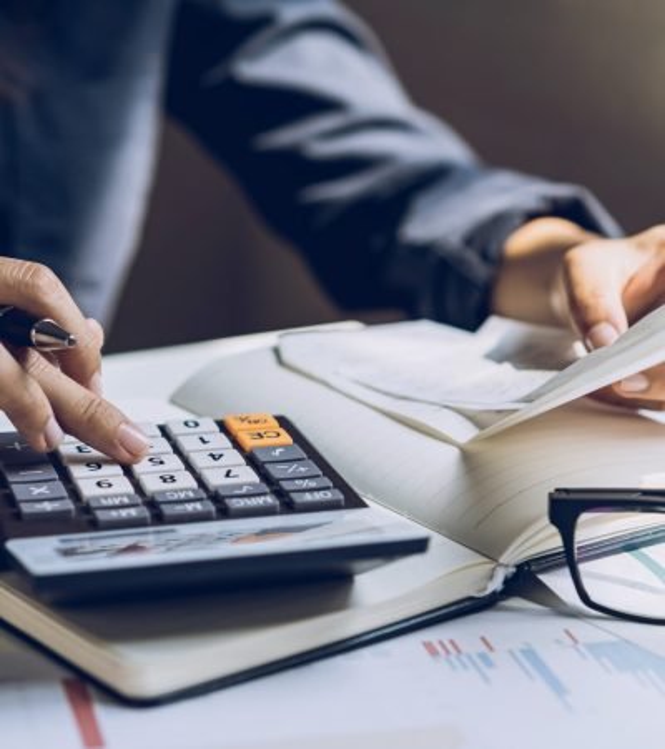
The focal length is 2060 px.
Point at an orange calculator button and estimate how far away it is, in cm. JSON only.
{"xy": [263, 438], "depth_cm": 65.9}
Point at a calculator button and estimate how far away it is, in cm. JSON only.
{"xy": [216, 458], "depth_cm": 64.0}
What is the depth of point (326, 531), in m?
0.588
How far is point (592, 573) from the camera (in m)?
0.638
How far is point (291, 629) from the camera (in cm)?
57.5
